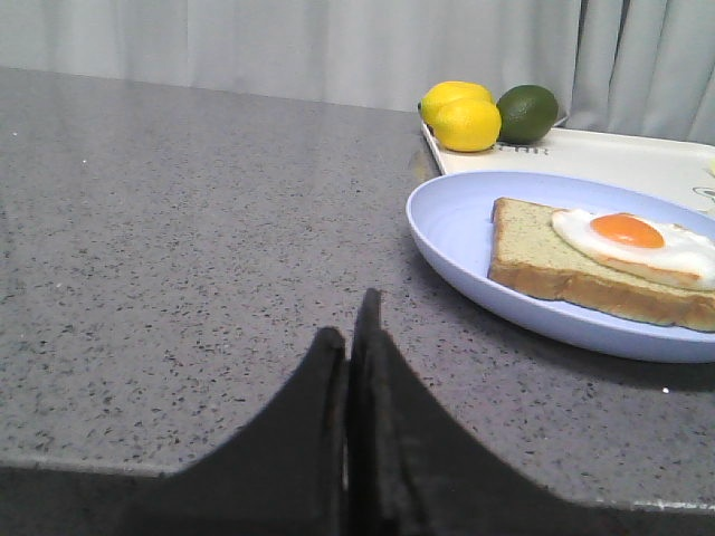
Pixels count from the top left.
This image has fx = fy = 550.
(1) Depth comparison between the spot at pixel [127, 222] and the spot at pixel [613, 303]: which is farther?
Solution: the spot at pixel [127, 222]
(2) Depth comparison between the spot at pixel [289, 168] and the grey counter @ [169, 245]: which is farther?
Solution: the spot at pixel [289, 168]
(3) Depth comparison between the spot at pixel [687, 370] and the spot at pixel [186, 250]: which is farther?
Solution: the spot at pixel [186, 250]
